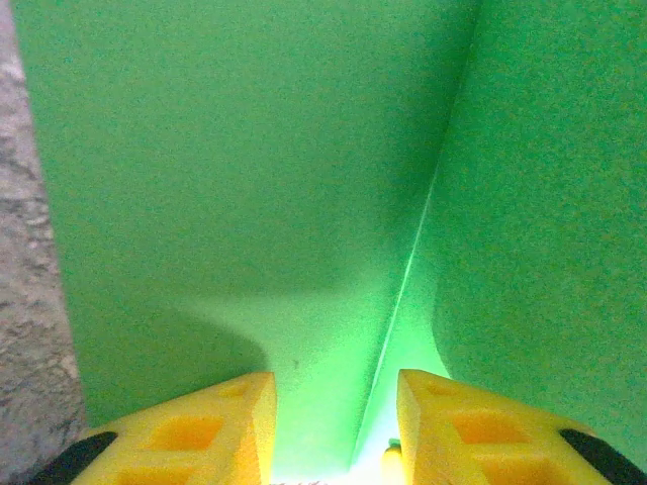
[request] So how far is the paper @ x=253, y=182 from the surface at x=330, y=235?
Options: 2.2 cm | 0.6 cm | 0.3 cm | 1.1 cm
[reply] 2.2 cm
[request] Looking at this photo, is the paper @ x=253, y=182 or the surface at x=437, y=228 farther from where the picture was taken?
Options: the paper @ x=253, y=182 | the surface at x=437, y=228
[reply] the surface at x=437, y=228
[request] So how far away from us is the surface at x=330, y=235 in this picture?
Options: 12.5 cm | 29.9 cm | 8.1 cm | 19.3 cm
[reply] 8.1 cm
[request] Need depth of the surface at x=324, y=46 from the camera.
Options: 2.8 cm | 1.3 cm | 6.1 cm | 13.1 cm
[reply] 6.1 cm
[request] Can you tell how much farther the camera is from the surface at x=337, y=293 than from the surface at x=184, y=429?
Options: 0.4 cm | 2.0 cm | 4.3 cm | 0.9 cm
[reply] 2.0 cm
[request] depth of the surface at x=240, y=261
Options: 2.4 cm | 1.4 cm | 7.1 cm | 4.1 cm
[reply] 7.1 cm
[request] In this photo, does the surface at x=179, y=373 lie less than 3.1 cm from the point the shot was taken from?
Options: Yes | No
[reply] No
